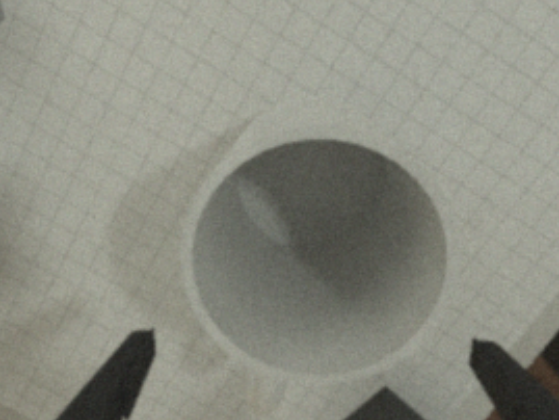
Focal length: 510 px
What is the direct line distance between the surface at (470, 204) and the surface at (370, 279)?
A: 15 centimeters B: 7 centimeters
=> B: 7 centimeters
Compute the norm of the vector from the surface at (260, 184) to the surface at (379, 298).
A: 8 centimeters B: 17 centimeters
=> A: 8 centimeters
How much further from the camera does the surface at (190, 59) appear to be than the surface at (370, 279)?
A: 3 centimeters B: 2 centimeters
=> A: 3 centimeters
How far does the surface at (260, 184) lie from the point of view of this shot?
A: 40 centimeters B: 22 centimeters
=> B: 22 centimeters
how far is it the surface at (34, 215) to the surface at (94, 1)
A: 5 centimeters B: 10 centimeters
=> B: 10 centimeters
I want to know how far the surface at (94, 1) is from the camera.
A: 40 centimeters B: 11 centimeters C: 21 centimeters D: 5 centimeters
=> C: 21 centimeters
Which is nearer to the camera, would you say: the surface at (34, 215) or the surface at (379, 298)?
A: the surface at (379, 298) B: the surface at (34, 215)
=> A: the surface at (379, 298)
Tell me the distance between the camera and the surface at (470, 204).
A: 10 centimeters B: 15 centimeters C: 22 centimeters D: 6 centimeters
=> C: 22 centimeters
